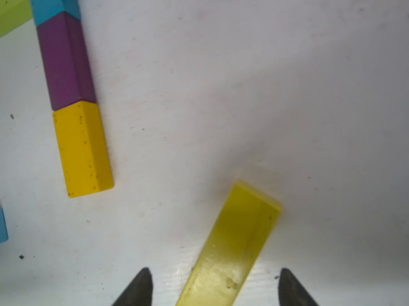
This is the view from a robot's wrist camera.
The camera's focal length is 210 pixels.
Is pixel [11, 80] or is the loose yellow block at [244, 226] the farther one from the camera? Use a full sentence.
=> Between pixel [11, 80] and the loose yellow block at [244, 226], the one lying at greater depth is pixel [11, 80].
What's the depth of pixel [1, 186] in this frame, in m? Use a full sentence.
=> Pixel [1, 186] has a depth from the camera of 0.198 m.
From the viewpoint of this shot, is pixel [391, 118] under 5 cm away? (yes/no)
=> No
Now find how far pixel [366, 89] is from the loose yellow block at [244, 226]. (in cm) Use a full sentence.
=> Between the loose yellow block at [244, 226] and pixel [366, 89], the distance is 9.3 cm.
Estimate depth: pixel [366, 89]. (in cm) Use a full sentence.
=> Relative to the camera, pixel [366, 89] sits at a depth of 11.0 cm.
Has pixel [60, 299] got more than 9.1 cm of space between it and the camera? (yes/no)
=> Yes
